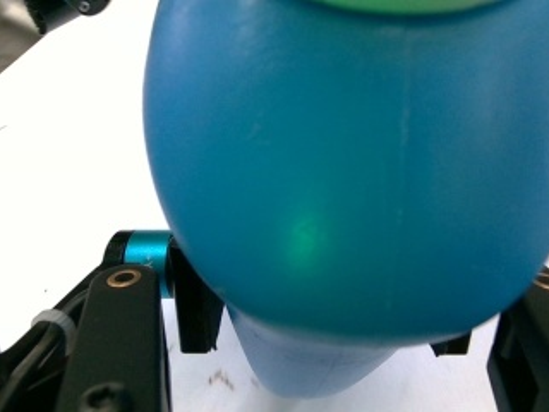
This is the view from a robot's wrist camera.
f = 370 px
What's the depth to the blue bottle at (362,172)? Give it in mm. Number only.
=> 51
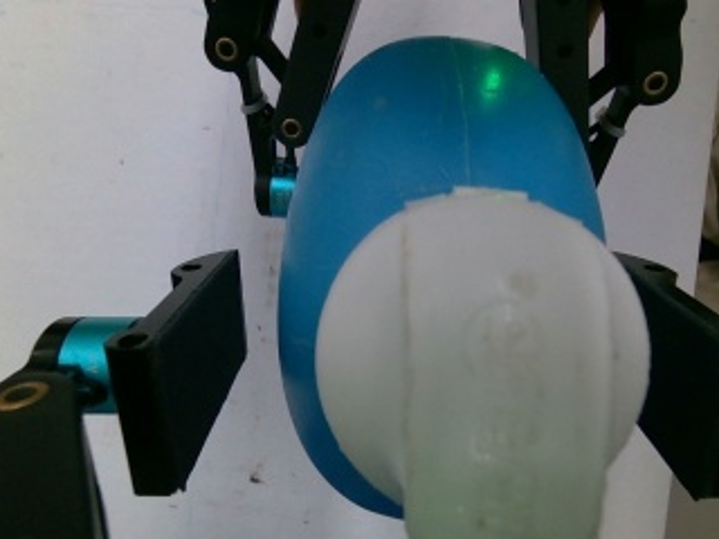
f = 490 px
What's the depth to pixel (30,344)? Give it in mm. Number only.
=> 326
